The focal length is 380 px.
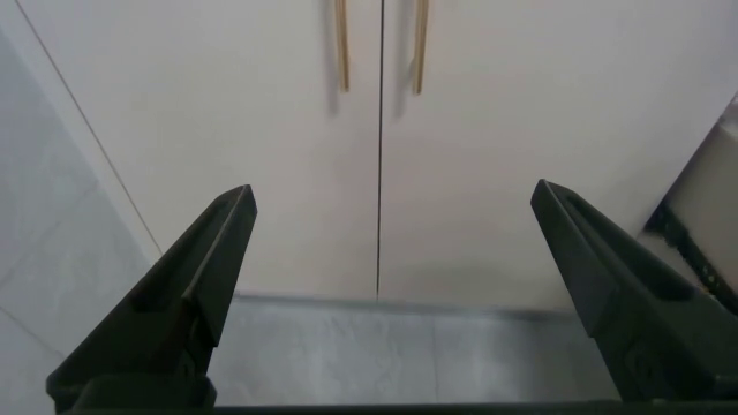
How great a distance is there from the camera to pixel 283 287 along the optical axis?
0.694 meters

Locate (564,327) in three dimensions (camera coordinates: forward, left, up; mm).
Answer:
(795, -425, -251)

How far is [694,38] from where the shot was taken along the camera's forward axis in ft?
1.215

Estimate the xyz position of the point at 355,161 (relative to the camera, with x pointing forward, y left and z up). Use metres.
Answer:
(0.494, 0.013, 0.064)

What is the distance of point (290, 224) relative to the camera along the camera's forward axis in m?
0.581

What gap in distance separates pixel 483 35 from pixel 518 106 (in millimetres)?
95

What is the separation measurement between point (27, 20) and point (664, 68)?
0.680 metres

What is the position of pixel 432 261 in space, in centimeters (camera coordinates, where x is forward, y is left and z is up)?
(61.8, -11.1, -8.3)

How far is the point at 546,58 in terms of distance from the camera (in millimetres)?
391

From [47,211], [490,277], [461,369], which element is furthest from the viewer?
[461,369]

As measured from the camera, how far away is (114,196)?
573mm

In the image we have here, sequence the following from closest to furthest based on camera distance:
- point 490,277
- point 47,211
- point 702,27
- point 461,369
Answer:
1. point 702,27
2. point 47,211
3. point 490,277
4. point 461,369

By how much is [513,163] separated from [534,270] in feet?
0.758

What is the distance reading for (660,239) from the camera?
0.548 m

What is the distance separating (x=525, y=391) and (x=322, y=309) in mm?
432

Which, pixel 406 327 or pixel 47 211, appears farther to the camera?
pixel 406 327

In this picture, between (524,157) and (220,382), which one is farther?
(220,382)

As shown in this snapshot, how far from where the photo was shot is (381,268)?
0.640m

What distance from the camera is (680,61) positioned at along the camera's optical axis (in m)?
0.386

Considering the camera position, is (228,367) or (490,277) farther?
(228,367)

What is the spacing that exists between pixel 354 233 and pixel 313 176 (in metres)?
0.121

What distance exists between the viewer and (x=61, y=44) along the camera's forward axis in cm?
41.7

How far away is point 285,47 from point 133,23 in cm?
16.1
